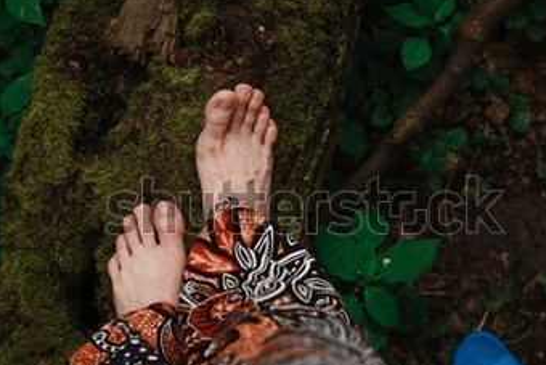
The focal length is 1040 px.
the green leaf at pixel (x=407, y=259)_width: 0.05 metres
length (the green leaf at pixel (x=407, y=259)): 0.09 metres
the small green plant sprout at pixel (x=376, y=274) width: 0.16 metres
